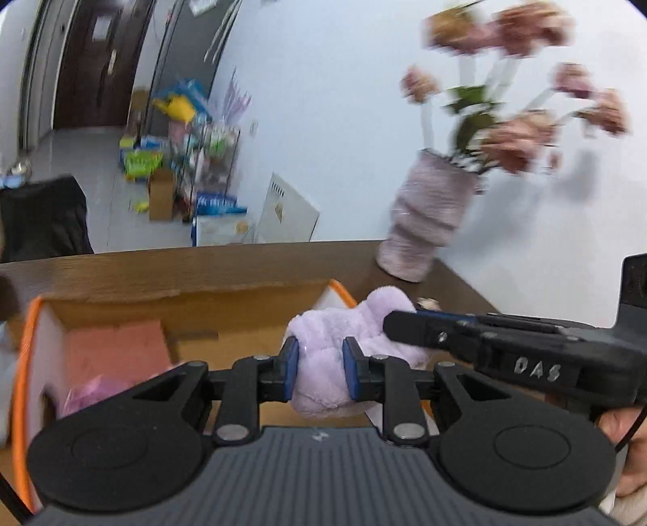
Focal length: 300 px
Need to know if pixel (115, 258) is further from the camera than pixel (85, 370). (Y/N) Y
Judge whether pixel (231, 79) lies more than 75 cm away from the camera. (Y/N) Y
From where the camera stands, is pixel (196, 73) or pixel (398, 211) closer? pixel (398, 211)
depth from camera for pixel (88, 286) 29.3 cm
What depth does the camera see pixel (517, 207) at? 55.9 cm
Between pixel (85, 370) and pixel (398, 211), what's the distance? 51.4 cm
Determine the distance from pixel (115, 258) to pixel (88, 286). 6.7 cm
